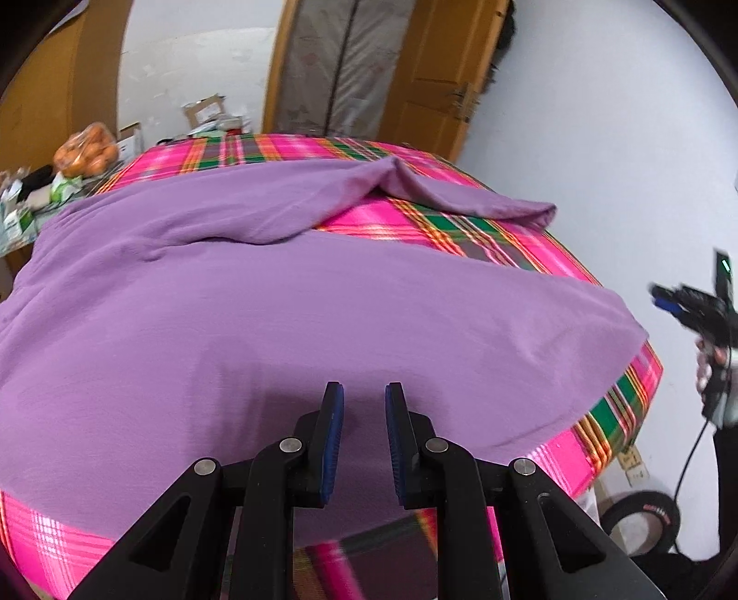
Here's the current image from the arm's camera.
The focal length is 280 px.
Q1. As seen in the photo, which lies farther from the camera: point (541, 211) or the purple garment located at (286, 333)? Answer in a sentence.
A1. For point (541, 211) versus the purple garment located at (286, 333), the deeper object is point (541, 211).

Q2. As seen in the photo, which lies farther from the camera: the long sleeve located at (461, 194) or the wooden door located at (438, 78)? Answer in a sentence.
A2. For the long sleeve located at (461, 194) versus the wooden door located at (438, 78), the deeper object is the wooden door.

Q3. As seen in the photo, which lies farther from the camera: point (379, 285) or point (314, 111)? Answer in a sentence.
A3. For point (379, 285) versus point (314, 111), the deeper object is point (314, 111).

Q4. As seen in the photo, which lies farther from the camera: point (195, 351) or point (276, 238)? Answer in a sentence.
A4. For point (195, 351) versus point (276, 238), the deeper object is point (276, 238).

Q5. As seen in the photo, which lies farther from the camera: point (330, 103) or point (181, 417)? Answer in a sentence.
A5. For point (330, 103) versus point (181, 417), the deeper object is point (330, 103).

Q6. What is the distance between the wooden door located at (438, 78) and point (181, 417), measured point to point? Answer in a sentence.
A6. The segment joining the wooden door located at (438, 78) and point (181, 417) has a length of 1.585 meters.

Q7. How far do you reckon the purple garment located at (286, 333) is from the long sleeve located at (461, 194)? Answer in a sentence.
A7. The 3D distance between the purple garment located at (286, 333) and the long sleeve located at (461, 194) comes to 0.361 meters.

